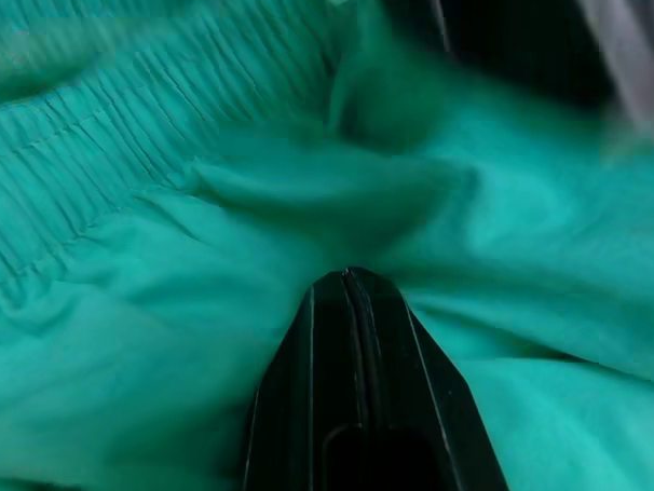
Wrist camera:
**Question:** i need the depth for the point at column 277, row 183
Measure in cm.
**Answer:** Close to 9.6 cm.

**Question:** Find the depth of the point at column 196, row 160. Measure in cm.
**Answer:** Maybe 10.1 cm.

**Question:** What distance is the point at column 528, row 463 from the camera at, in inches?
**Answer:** 2.8 in.

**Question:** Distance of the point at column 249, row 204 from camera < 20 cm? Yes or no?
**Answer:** yes

